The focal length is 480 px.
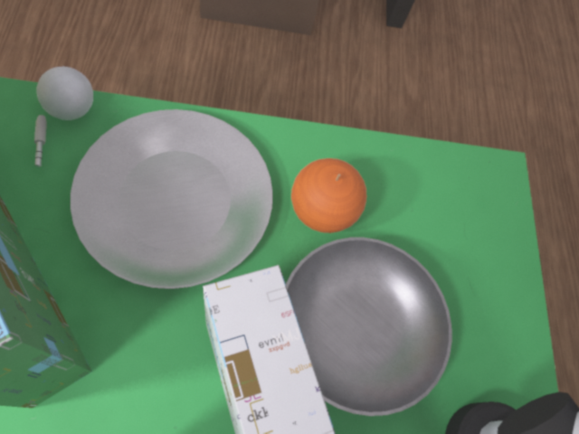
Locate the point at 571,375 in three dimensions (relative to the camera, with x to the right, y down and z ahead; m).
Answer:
(0.672, 0.379, 1.165)

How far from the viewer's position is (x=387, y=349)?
48.8 centimetres

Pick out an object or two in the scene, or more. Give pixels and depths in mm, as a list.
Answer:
- plate (171,199): 518 mm
- plug (40,138): 516 mm
- ball (64,93): 497 mm

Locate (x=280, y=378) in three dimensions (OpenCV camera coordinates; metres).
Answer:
(-0.006, 0.108, 0.323)

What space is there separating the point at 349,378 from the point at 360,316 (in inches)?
2.50

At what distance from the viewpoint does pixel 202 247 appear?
1.640 ft

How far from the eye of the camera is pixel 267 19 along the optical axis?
1.417m

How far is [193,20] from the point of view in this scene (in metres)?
1.426

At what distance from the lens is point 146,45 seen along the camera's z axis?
4.482 ft

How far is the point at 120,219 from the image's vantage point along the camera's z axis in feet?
1.641

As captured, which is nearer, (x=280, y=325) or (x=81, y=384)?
(x=280, y=325)

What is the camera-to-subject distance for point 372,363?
0.480m

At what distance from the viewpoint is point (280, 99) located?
1360 millimetres

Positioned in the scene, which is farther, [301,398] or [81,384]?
[81,384]

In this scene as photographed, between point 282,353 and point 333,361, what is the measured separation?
0.161 metres

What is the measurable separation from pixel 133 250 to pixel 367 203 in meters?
0.262

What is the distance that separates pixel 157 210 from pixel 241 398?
0.843 ft
